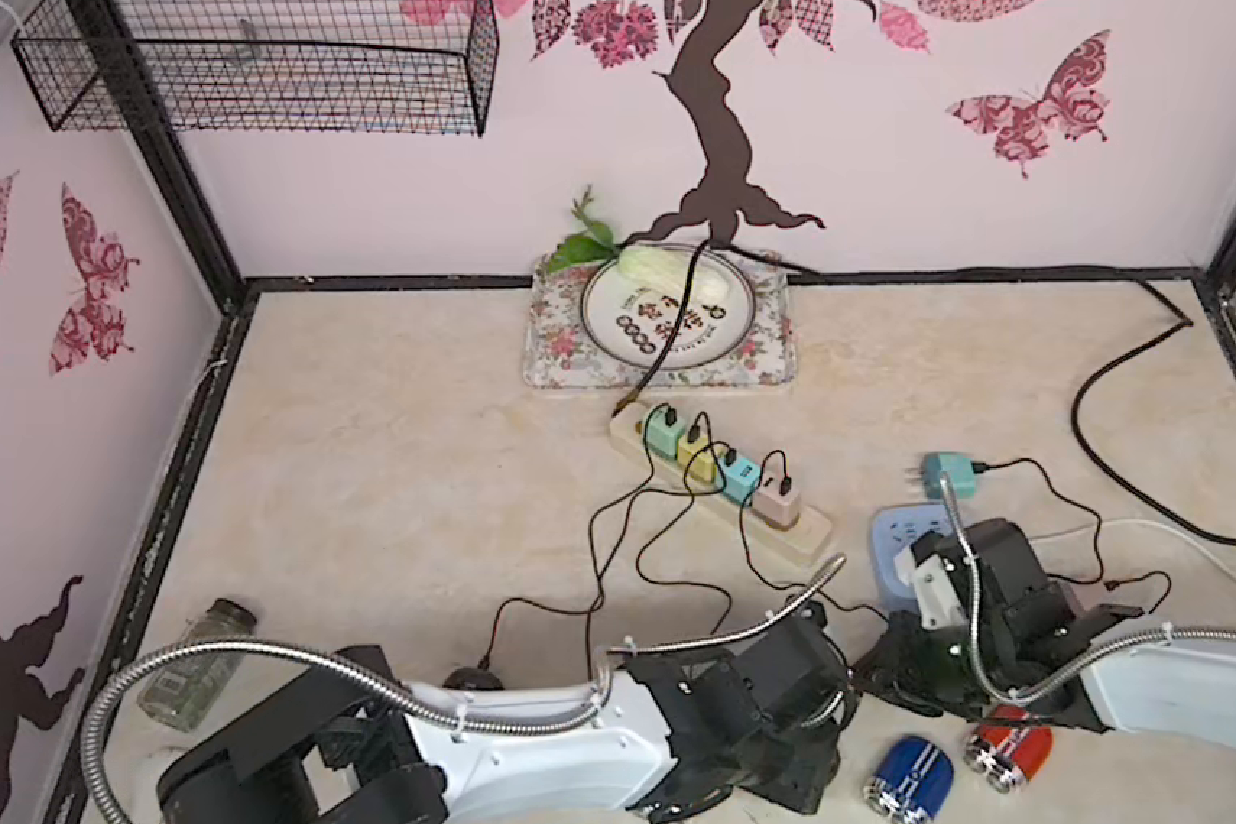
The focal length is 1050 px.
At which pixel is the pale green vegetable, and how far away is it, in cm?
(646, 263), 118.7 cm
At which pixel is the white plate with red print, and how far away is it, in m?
(631, 320), 1.182 m
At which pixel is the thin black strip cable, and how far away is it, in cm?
(713, 247), 123.3 cm
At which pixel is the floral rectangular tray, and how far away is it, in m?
(558, 350), 1.159 m
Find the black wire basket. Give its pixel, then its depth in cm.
(250, 18), 95.5 cm
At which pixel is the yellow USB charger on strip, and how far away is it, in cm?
(698, 469), 99.2 cm
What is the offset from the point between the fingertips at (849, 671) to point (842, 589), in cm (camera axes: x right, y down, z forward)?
0.4, -5.8, 7.0
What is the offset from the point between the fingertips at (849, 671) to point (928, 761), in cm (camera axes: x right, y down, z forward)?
5.4, 5.4, -6.7
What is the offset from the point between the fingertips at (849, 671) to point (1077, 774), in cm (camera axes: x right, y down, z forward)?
18.3, 7.3, -4.2
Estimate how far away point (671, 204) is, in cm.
120.3
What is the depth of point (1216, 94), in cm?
113.6
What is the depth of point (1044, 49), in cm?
106.9
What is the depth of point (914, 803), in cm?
82.6
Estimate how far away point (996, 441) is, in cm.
109.3
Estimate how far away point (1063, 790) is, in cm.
86.1
